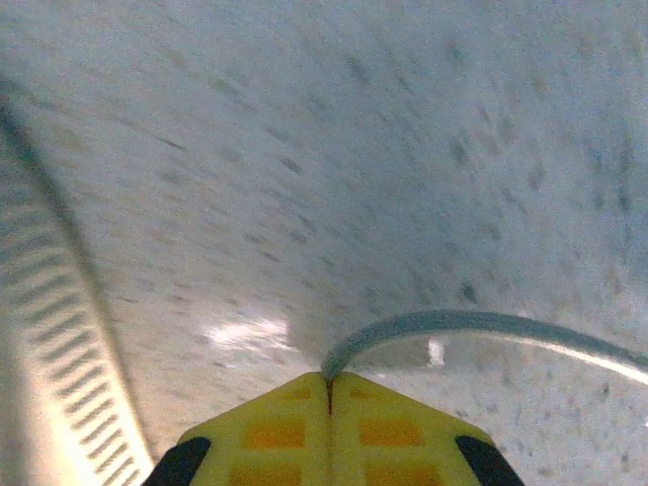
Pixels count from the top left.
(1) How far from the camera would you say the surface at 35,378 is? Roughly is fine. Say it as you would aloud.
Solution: Nine centimetres.
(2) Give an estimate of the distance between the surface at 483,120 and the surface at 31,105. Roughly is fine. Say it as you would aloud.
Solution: Ten centimetres.
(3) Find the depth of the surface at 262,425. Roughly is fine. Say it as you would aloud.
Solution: Seven centimetres.
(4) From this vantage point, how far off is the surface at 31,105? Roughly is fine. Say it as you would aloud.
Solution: Nine centimetres.
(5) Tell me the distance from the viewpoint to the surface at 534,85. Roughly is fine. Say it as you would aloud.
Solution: Seven centimetres.
